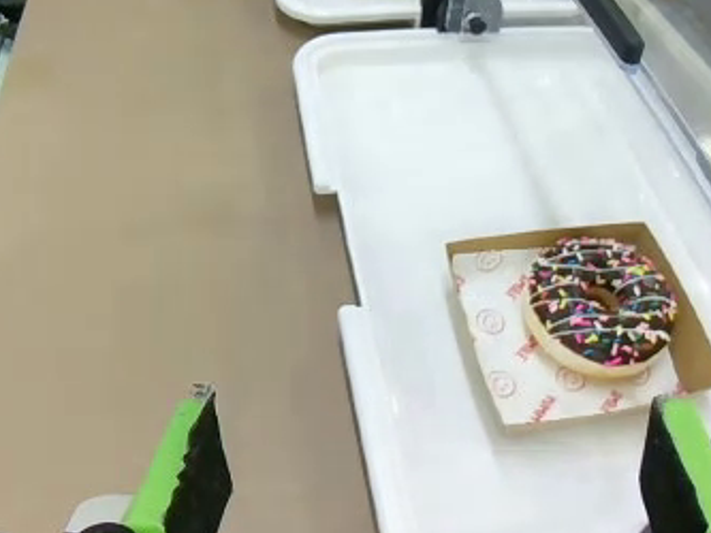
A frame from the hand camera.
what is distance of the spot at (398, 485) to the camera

approx. 38.4 cm

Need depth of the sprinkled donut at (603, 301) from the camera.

approx. 43.9 cm

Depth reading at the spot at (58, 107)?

approx. 59.8 cm

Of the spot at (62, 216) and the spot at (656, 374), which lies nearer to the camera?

the spot at (656, 374)

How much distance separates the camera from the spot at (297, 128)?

approx. 58.6 cm

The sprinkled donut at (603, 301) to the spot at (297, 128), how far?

approx. 27.1 cm

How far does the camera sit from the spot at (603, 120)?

approx. 59.4 cm

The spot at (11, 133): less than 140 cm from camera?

yes

